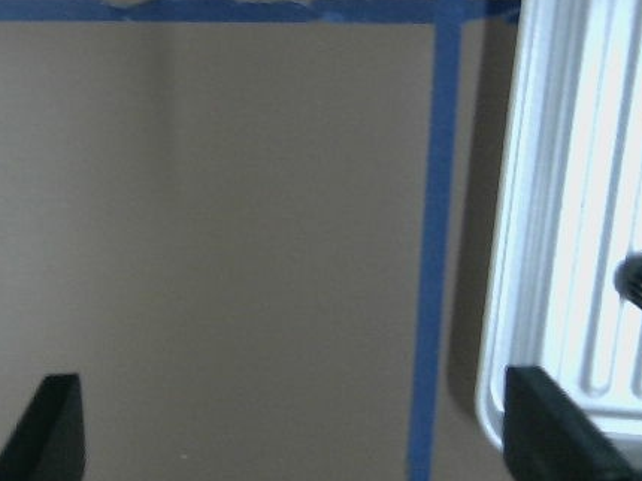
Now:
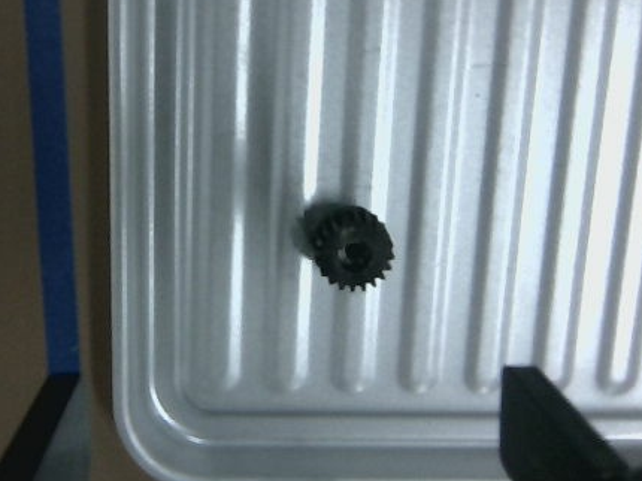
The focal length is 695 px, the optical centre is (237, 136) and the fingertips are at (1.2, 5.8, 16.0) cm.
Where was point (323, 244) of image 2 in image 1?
out of view
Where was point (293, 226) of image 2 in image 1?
[614, 272]
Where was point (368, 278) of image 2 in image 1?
out of view
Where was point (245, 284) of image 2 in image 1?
[573, 313]
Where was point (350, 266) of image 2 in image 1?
out of view
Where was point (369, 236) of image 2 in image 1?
out of view
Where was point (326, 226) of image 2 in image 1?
out of view
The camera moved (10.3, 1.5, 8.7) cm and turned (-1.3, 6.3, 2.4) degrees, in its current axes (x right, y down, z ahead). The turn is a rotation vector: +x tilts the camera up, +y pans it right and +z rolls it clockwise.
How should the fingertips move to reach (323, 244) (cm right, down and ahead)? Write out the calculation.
Same point in image 1: out of view, so can't triangulate
Estimated depth ≈ 19.3 cm
Right of the camera = (x - centre x) × depth / focal length = (323 - 237) × 19.3 / 695 = 2.4 cm
Down from the camera = (y - centre y) × depth / focal length = (244 - 136) × 19.3 / 695 = 3.0 cm
From the fingertips = (right, down, depth) - fingertips = (2.4, 3.0, 19.3) - (1.2, 5.8, 16.0) = (1.2, -2.8, 3.3) cm
Between the fingers? no
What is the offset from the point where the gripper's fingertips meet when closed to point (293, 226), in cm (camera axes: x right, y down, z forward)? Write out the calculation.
Same point in image 1: (614, 272)
Lens distortion: small
With the camera's turn undone = (614, 272) rotated by (1.3, -6.3, -2.4) degrees = (524, 236)
Shift in x = 524 - 293 = 231 px
Pixels from centre = 524 - 237 = 287 px
Depth = (focal length × move right - pixels from centre × move ahead) / shift = (695 × 10.3 - 287 × 8.7) / 231 = (7158.5 - 2496.9) / 231 = 4661.6 / 231 = 20.2 cm
Right of the camera = (x - centre x) × depth / focal length = (293 - 237) × 20.2 / 695 = 1.6 cm
Down from the camera = (y - centre y) × depth / focal length = (226 - 136) × 20.2 / 695 = 2.6 cm
From the fingertips = (right, down, depth) - fingertips = (1.6, 2.6, 20.2) - (1.2, 5.8, 16.0) = (0.4, -3.2, 4.2) cm
Between the fingers? no
